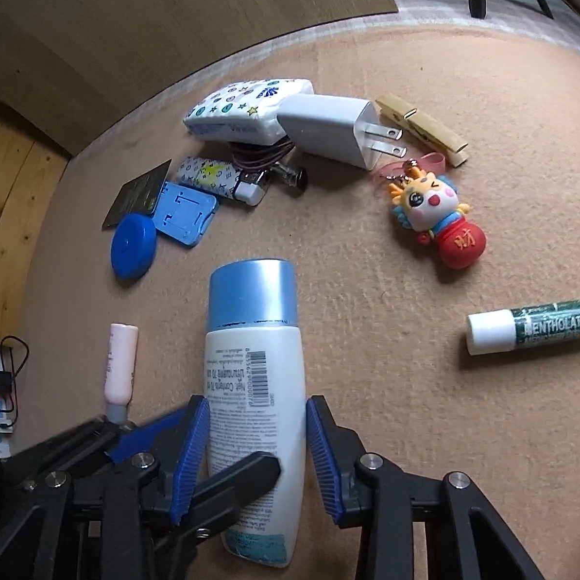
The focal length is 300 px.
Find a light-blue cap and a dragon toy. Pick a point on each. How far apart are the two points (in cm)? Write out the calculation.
Light-blue cap: at (253, 294), depth ≈ 12.0 cm
Dragon toy: at (439, 213), depth ≈ 9.7 cm
Gap across the image ≈ 8.0 cm
Depth gap = 12.0 − 9.7 = 2.3 cm
Straight-line distance = √(gap across the image² + depth gap²) = √(8.0² + 2.3²) = 8.3 cm
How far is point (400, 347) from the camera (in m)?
0.11
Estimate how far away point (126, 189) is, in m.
0.25
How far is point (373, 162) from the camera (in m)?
0.13
